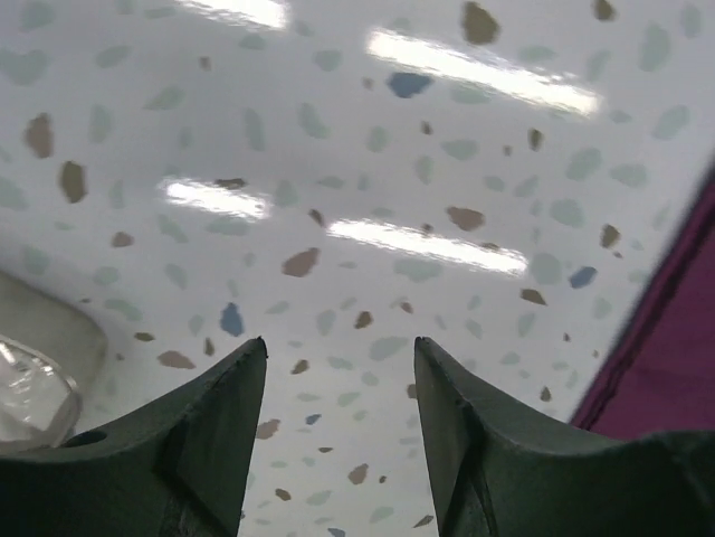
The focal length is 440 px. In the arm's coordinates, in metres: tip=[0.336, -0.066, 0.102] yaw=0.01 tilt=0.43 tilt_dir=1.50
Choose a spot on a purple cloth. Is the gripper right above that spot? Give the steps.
Purple cloth: at (654, 386)
Where the gripper would land: (340, 250)
Error right in the image: about 0.199 m
Error up in the image: about -0.094 m
Image right, in the arm's axes = (cos(yaw), sin(yaw)) = (cos(0.01), sin(0.01)) = (1.000, 0.010)
Image up, in the arm's axes = (-sin(yaw), cos(yaw)) = (-0.010, 1.000)
Move = error right * image right + error up * image up = 0.199 * (1.000, 0.010) + (-0.094) * (-0.010, 1.000) = (0.200, -0.092) m
Target = tip + move = (0.336, -0.066) + (0.200, -0.092) = (0.536, -0.158) m
Length of the move = sqrt(0.200^2 + (-0.092)^2) = 0.220 m
Lined up (within 0.02 m)? 0.220 >= 0.02, so no
